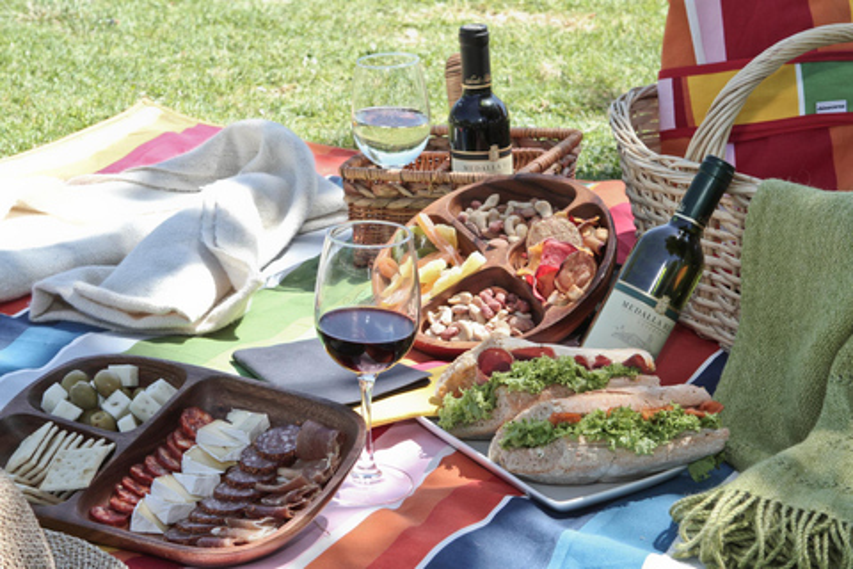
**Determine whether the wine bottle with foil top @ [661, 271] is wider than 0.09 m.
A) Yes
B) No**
B) No

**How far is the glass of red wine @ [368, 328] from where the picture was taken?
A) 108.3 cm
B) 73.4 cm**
A) 108.3 cm

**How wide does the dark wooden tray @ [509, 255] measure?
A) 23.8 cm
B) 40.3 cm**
A) 23.8 cm

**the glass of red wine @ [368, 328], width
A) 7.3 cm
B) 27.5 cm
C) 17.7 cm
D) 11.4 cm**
A) 7.3 cm

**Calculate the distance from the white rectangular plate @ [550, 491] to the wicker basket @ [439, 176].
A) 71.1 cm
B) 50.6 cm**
B) 50.6 cm

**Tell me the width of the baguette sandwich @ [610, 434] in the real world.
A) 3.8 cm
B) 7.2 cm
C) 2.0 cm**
B) 7.2 cm

